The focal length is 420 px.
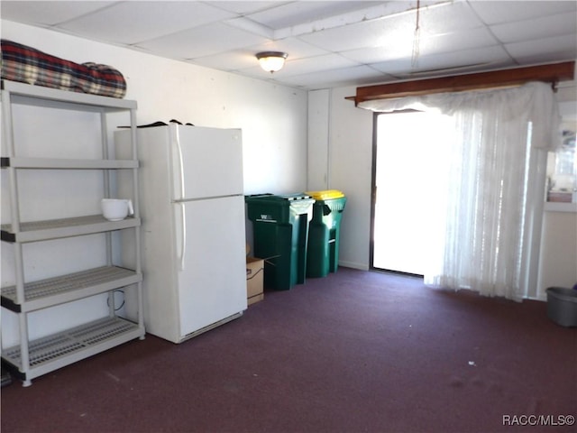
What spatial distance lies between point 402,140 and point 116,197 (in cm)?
361

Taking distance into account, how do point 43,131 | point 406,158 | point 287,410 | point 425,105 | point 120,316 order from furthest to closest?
point 406,158, point 425,105, point 120,316, point 43,131, point 287,410

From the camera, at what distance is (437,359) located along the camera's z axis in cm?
304

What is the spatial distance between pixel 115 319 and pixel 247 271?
1.28m

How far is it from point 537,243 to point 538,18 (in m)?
2.26

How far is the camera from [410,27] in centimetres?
295

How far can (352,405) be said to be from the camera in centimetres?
248

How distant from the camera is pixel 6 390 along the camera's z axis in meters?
2.62

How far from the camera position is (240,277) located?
147 inches

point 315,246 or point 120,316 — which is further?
point 315,246

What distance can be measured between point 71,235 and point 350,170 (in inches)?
139

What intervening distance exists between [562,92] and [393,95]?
5.26 ft

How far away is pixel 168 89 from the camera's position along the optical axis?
12.6ft

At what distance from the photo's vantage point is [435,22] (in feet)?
9.33

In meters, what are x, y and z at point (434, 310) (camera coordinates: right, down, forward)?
(1.40, 0.90, 3.99)

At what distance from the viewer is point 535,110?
389cm

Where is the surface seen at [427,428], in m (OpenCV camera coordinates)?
(0.76, 1.16, 2.27)

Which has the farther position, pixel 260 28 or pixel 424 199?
pixel 424 199

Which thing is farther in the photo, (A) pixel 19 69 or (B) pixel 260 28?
(B) pixel 260 28

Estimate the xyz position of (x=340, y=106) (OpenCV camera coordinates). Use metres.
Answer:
(0.67, -1.41, 5.36)

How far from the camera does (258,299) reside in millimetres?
4273

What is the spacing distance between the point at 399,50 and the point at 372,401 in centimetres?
277

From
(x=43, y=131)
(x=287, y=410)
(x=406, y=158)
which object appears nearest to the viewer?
(x=287, y=410)
